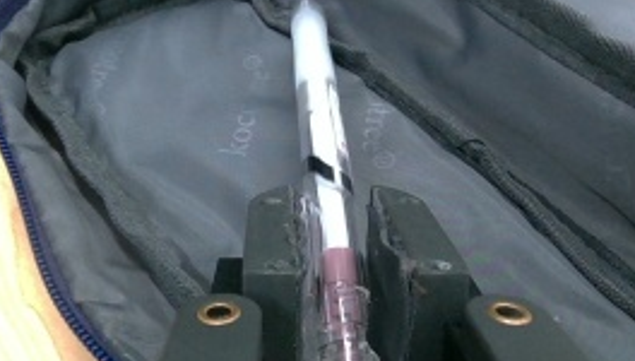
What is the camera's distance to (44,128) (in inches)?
6.01

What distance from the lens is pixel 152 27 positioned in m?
0.182

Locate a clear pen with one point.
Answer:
(323, 164)

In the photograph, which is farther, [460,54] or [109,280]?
[460,54]

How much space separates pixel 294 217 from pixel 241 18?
12.3 cm

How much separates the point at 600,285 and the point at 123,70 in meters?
0.151

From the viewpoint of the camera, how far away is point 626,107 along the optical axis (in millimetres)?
121

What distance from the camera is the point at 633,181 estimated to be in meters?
0.125

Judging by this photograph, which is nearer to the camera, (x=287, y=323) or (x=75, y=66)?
(x=287, y=323)

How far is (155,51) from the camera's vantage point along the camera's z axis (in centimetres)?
17.6

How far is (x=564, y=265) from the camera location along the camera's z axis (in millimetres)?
136

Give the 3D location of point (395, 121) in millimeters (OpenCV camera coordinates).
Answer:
(24, -18, 164)

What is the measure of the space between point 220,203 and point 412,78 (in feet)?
0.240

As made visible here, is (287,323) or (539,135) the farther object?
(539,135)

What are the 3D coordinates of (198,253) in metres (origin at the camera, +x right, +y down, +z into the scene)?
(-0.031, 0.019, 0.135)

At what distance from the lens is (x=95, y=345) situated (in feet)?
0.334

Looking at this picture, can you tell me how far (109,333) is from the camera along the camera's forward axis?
105 mm

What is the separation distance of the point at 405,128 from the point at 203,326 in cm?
11.1
